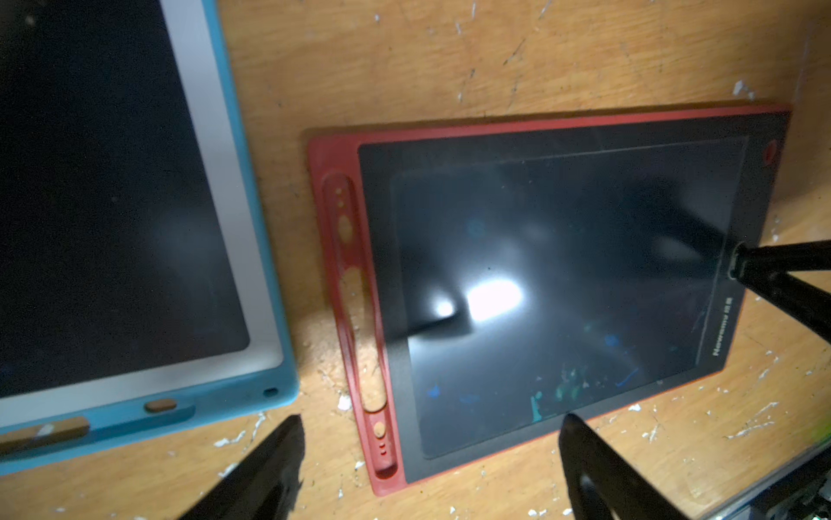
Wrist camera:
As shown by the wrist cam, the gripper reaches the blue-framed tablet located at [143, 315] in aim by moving up.
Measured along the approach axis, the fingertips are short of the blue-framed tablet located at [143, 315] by 1.0 cm.
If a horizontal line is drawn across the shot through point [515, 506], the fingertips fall above it.
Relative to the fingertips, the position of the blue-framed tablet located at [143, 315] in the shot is higher.
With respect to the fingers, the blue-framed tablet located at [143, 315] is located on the left.
